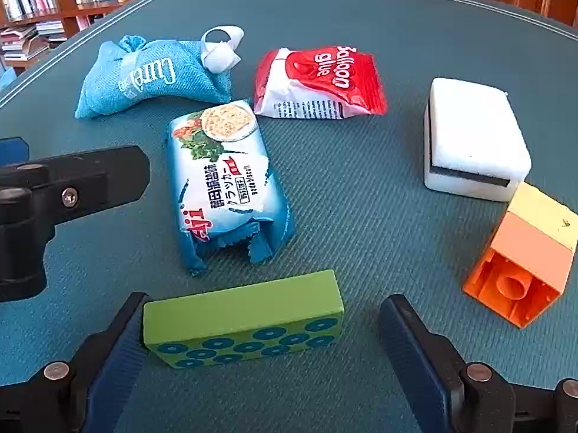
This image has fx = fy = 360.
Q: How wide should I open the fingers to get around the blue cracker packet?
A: Around 0.043 m
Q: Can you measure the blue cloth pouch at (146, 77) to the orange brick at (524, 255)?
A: Around 0.201 m
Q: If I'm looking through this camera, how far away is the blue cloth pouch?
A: Around 0.192 m
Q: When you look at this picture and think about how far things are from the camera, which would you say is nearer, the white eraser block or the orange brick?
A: The orange brick
